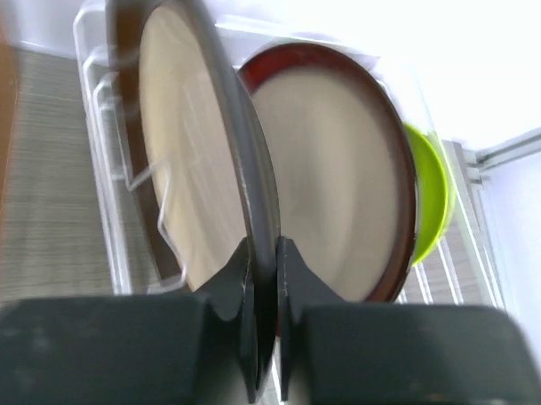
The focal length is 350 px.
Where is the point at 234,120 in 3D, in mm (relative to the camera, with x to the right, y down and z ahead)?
(-11, -25, 104)

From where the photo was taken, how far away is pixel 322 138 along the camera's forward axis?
8.34 inches

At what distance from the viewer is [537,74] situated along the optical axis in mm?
397

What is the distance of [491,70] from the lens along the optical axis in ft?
1.265

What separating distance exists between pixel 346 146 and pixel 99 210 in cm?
20.6

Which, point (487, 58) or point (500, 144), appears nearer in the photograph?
point (487, 58)

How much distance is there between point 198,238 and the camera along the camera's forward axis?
0.208 meters

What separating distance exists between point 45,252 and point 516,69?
50.1 centimetres

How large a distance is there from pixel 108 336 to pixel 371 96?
18.6 cm

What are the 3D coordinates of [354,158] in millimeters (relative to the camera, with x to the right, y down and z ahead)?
(47, -25, 197)

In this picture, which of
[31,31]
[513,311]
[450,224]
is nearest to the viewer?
[31,31]

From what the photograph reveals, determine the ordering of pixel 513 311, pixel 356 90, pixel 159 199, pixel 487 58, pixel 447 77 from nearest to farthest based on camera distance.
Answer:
pixel 356 90
pixel 159 199
pixel 487 58
pixel 447 77
pixel 513 311

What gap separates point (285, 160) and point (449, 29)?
0.227 metres

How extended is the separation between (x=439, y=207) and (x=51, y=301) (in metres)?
0.287

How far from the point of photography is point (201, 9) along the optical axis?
0.381ft

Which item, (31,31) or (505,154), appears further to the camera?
(505,154)

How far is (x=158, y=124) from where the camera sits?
8.47 inches

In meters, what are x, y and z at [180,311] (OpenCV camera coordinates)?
(-0.010, 0.012, 0.038)

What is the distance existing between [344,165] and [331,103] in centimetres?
4.0

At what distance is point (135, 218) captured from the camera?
29.5 centimetres

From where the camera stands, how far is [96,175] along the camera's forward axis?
289 millimetres

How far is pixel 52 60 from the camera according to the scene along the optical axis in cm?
29.7

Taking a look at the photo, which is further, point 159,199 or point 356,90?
point 159,199
